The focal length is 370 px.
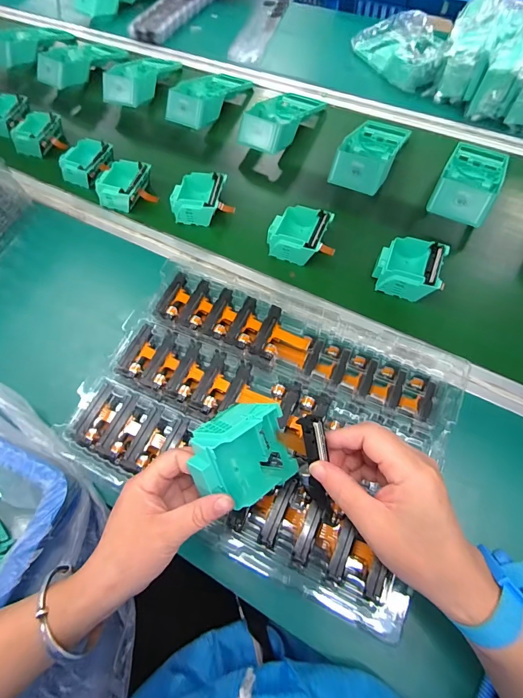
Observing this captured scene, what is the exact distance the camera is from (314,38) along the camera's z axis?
2.753 ft

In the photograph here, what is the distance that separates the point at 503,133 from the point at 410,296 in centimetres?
41.5

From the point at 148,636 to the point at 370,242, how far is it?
0.634 m

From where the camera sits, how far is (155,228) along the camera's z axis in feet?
1.989

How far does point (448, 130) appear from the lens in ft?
2.152

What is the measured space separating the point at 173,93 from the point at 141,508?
69.1 cm

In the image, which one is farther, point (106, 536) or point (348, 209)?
point (348, 209)

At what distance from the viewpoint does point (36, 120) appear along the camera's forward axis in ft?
2.195

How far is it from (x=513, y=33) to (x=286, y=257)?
57.7 cm

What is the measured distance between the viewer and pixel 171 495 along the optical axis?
1.051 ft

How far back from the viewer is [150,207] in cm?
61.4

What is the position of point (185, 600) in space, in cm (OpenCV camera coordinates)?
(-10.8, 35.5, 51.9)

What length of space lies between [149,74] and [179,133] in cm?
16.2

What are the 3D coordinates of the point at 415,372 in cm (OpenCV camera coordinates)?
(17.6, 2.6, 42.0)

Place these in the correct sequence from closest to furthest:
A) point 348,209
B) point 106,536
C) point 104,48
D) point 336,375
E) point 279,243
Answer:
point 106,536
point 336,375
point 279,243
point 348,209
point 104,48

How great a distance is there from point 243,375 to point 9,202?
47.3cm

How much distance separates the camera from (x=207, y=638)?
1.423 ft

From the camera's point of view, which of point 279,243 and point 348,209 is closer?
point 279,243

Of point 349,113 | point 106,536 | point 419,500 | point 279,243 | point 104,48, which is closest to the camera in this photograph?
point 419,500

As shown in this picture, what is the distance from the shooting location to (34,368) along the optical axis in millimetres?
499

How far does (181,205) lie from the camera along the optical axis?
0.555 m

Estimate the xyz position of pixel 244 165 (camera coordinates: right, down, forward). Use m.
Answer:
(-0.029, -0.322, 0.647)

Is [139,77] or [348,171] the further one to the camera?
[139,77]
